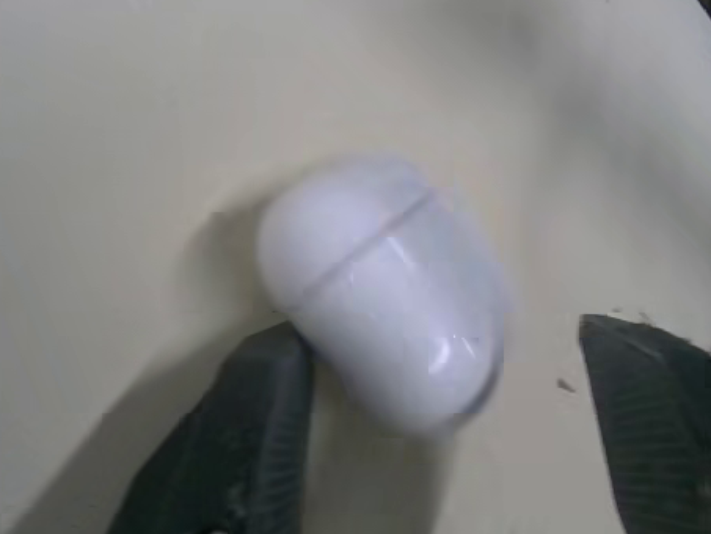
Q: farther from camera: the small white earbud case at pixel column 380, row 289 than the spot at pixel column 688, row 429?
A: Yes.
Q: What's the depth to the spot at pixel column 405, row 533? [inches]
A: Close to 4.0 in.
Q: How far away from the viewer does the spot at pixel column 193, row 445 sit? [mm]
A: Roughly 70 mm from the viewpoint.
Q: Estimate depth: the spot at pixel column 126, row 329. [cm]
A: 8.9 cm or so.
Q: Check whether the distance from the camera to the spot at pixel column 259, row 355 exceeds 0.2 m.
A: No.
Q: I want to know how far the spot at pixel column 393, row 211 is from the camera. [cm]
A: Close to 9.4 cm.
